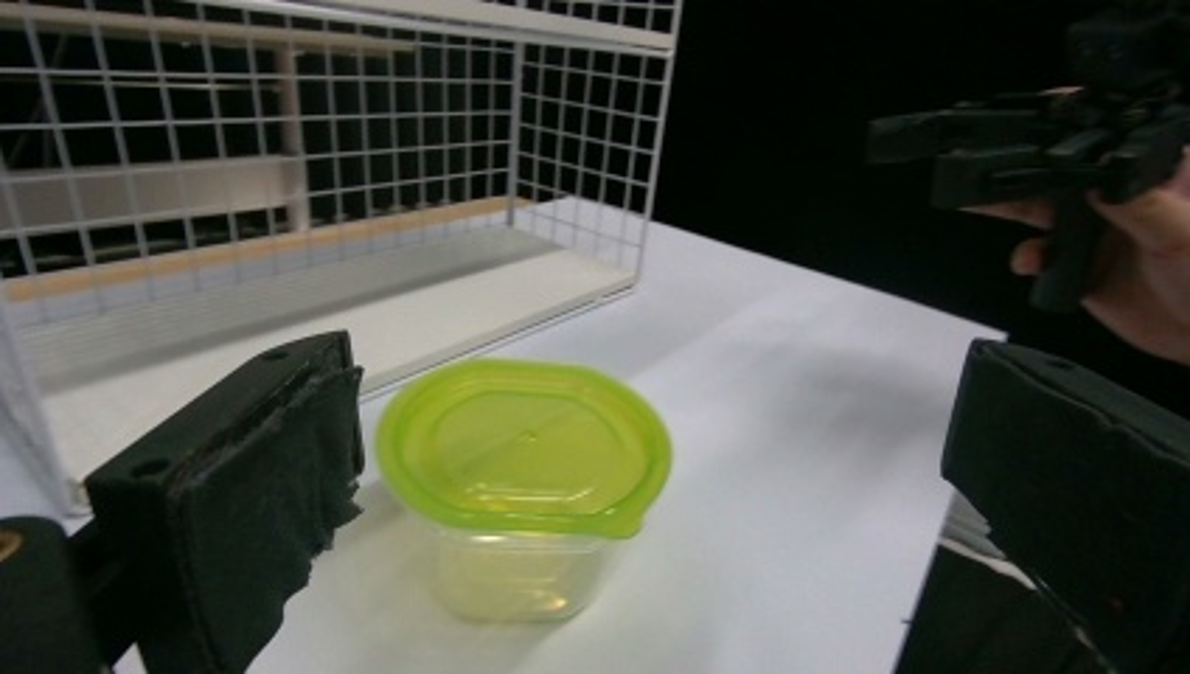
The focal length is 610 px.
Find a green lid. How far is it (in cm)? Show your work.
Pixel: (523, 445)
Endpoints: (377, 437), (668, 455)
Size in the image = sqrt((668 - 377)**2 + (455 - 437)**2) = 292 px
True size ~ 10.2 cm
Depth = focal length * true size / size in the image = 610 * 10.2 / 292 = 21.3 cm
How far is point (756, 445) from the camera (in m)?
0.340
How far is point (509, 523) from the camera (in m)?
0.178
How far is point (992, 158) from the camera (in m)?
0.269
